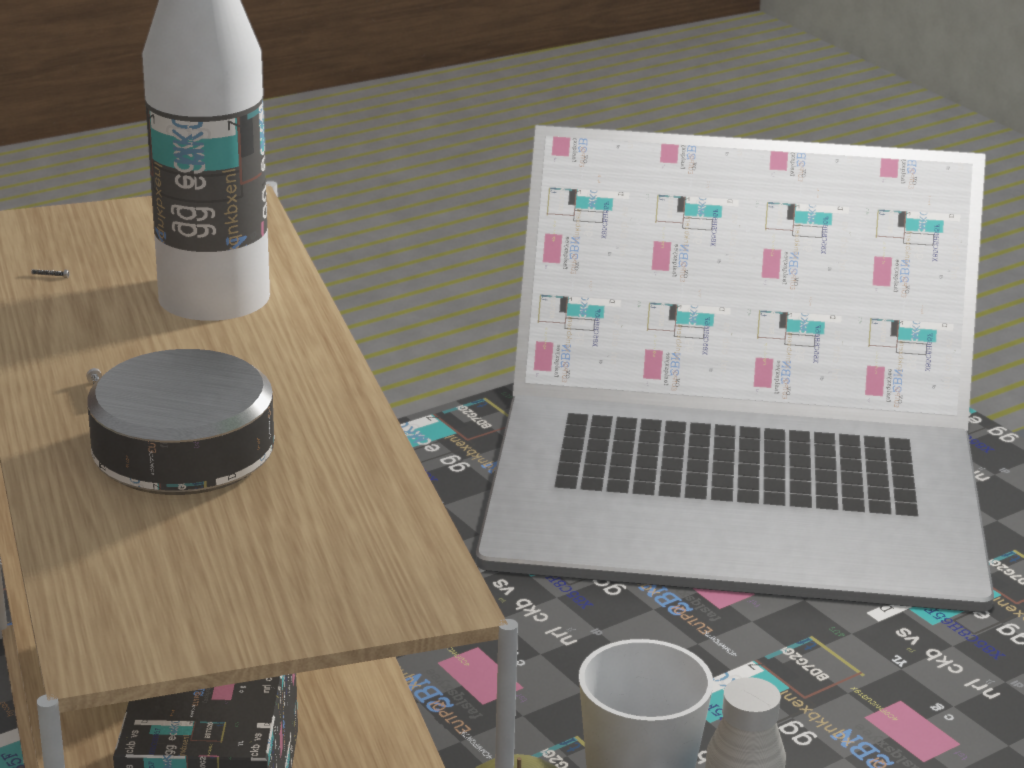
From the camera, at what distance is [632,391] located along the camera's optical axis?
161.3 cm

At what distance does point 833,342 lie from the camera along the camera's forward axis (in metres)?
1.604

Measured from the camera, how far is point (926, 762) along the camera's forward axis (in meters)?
1.249

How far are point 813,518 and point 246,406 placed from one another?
637 millimetres

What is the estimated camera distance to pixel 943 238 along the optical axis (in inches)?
63.20

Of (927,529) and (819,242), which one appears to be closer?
(927,529)

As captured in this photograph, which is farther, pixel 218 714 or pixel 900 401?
pixel 900 401

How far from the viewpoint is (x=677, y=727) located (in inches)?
44.01

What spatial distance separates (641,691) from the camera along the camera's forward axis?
3.888ft

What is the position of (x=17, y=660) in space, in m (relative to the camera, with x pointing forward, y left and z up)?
(1.307, 0.315, -0.176)

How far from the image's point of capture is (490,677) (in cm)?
131.4

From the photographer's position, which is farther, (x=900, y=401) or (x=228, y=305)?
(x=900, y=401)

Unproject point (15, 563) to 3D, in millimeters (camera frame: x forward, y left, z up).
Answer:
(1143, 277, -100)

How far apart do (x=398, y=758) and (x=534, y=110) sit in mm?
3823

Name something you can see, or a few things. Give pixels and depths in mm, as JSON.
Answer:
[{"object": "laptop", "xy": [745, 370], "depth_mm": 1607}]

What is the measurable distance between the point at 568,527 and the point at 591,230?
28.7 cm

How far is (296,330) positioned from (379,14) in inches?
151.12

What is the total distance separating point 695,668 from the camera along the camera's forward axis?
1161 mm
